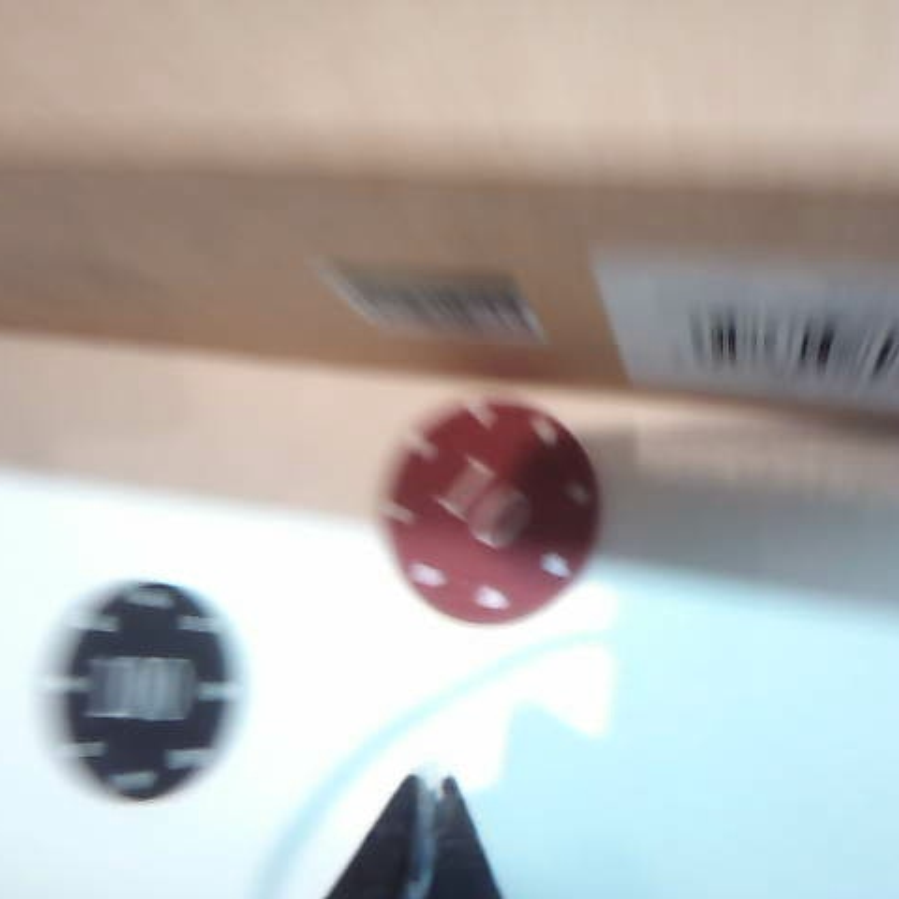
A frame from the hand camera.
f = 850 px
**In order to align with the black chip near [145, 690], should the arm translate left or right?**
Left.

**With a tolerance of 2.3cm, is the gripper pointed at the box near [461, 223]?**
No.

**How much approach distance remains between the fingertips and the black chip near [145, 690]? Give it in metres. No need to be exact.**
0.05m.

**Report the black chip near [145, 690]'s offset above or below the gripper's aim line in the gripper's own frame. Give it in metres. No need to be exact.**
Down by 0.04m.

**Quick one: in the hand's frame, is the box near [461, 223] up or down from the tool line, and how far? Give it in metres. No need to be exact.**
Up by 0.05m.

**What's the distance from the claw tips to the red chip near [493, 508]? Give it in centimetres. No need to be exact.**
6cm.

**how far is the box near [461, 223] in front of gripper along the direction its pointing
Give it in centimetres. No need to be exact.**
3cm.

